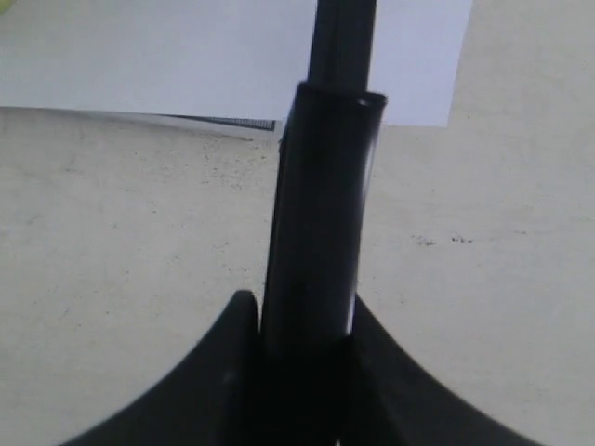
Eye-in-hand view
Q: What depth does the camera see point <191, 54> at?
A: About 6in.
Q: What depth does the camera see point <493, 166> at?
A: About 8in.
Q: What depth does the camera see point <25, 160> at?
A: About 8in.
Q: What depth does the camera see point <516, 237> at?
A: About 8in.
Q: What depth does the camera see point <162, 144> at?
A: About 8in.
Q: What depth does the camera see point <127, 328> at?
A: About 8in.
